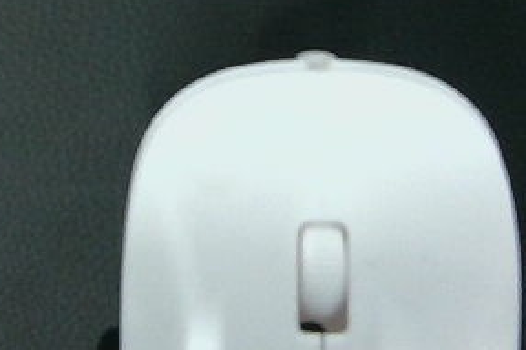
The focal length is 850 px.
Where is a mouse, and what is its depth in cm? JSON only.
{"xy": [318, 330], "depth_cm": 12.2}
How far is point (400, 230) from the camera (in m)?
0.119
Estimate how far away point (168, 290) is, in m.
0.121
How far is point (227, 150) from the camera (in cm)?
12.0
